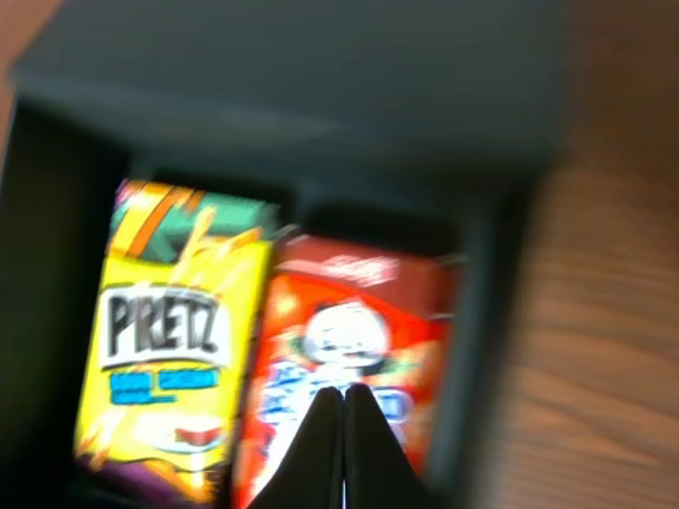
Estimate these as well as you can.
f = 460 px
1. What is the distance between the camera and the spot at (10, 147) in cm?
17
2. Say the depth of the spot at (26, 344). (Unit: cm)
19
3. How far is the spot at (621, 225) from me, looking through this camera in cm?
21
